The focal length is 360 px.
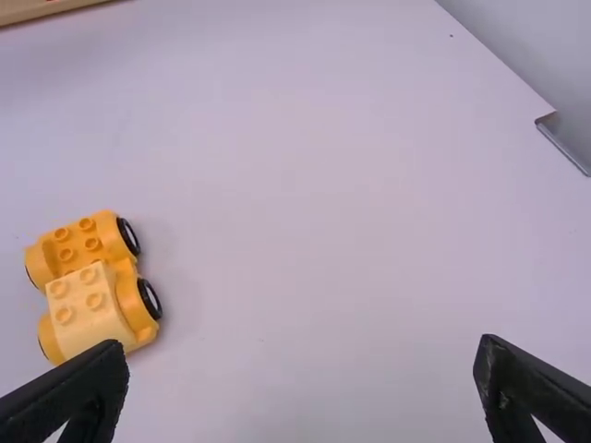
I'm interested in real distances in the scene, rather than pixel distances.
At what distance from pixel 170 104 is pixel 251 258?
0.165m

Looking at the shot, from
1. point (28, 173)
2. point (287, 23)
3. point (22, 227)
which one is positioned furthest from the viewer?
point (287, 23)

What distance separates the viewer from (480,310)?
23.2 cm

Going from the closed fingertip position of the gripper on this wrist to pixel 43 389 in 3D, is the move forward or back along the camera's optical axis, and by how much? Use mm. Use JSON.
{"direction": "back", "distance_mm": 28}

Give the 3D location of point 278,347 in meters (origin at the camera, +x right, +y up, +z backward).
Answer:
(-0.011, -0.074, -0.220)

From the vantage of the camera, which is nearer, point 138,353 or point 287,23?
point 138,353

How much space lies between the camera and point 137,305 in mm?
202

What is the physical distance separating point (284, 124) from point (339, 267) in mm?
134

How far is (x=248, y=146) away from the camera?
293 mm

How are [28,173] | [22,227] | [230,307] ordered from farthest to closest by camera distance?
[28,173] → [22,227] → [230,307]

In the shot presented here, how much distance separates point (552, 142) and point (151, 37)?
1.253 feet

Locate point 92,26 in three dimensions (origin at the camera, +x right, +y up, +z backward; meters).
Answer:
(-0.208, 0.204, -0.366)

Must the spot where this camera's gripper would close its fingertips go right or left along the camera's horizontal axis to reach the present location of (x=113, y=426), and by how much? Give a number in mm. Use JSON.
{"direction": "left", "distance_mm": 46}

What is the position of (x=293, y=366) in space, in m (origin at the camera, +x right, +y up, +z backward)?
(-0.002, -0.084, -0.215)

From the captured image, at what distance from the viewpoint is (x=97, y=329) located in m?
0.190

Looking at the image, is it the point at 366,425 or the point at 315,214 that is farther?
the point at 315,214

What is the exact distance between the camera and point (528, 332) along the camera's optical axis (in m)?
0.225

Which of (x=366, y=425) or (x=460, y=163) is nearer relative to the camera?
(x=366, y=425)

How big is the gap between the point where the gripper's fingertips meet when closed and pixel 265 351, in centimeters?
13.2

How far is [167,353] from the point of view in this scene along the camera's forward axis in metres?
0.217

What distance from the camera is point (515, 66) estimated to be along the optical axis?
36.2 cm

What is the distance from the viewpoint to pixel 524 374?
74 mm

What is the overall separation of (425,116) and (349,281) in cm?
16.7

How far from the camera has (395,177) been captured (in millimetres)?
280

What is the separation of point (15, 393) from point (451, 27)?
17.40 inches

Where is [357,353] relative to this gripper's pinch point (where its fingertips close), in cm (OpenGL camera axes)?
(3.6, -4.2, -12.4)

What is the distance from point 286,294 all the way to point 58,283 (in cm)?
13.0
